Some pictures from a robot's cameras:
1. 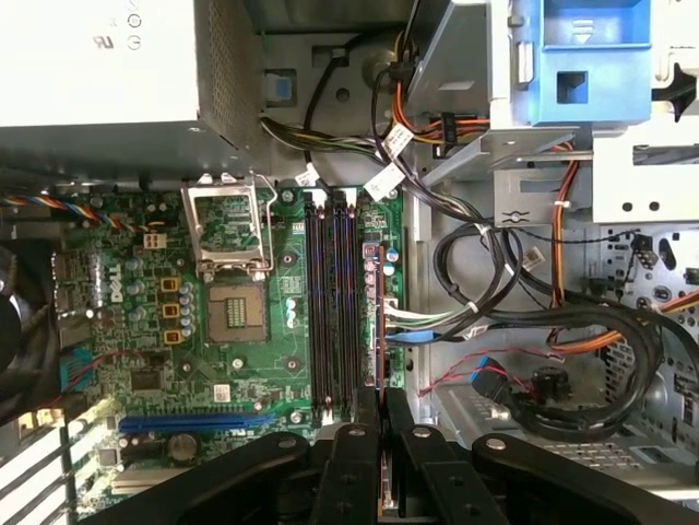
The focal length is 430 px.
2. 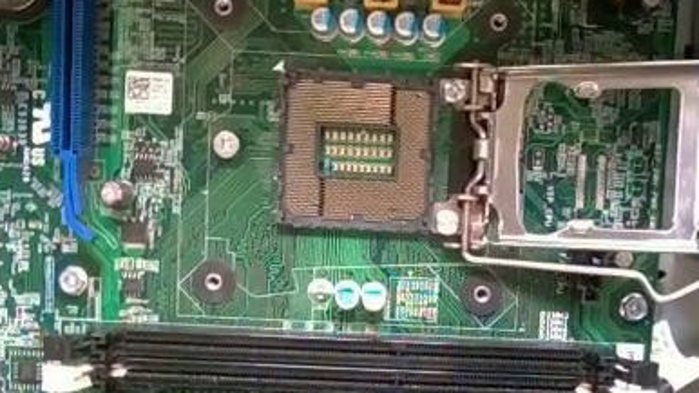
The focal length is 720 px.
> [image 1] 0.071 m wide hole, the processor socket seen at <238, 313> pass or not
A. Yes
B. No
A.
